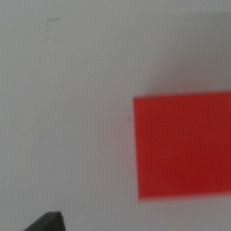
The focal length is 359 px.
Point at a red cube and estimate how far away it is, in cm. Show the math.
Position in the image: (186, 144)
Endpoints: (183, 94), (189, 196)
Apparent span = sqrt((189 - 183)^2 + (196 - 94)^2) = 102 px
Actual span ≈ 4.9 cm
Depth = focal length * actual span / apparent span = 359 * 4.9 / 102 = 17.2 cm
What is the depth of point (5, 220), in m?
0.224
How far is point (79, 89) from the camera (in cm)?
22.3
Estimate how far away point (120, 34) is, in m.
0.224
